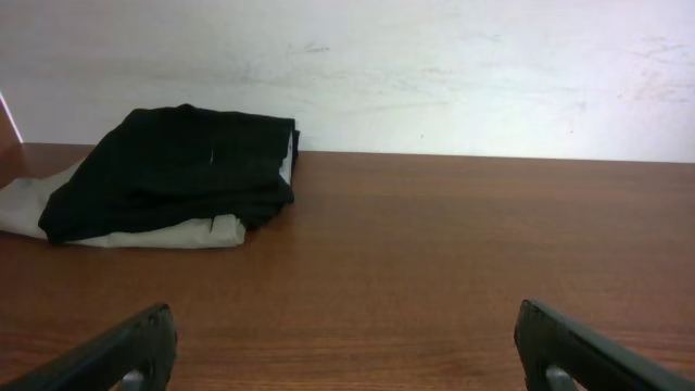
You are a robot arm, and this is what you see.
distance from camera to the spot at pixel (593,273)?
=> 37.2cm.
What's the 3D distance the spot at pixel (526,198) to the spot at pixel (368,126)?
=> 27.0cm.
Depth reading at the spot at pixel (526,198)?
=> 50.5cm.
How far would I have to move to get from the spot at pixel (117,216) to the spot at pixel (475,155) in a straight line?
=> 54.7cm.
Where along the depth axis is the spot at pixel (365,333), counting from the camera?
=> 29.5cm.
